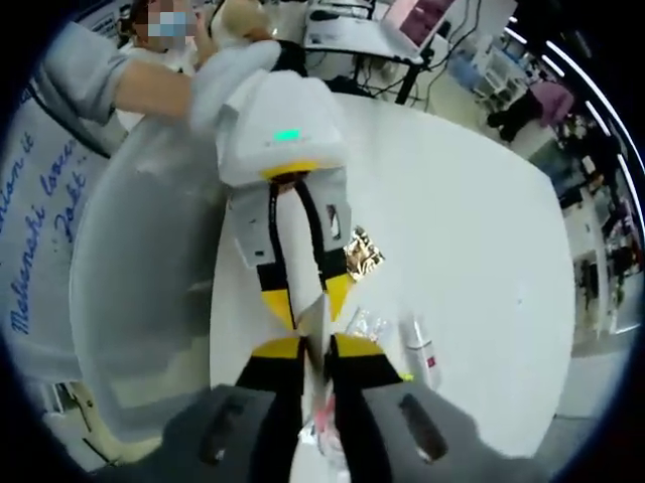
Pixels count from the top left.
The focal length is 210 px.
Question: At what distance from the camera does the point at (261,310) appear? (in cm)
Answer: 25.9 cm from the camera.

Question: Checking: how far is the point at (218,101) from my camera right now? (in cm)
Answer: 7.1 cm or so.

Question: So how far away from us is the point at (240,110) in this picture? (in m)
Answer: Roughly 0.074 m from the viewpoint.

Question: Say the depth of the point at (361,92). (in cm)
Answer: Depth: 126.4 cm.

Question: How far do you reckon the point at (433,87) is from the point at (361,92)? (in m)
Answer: Roughly 1.325 m.

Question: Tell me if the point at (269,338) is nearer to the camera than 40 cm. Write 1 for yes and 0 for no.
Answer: 1

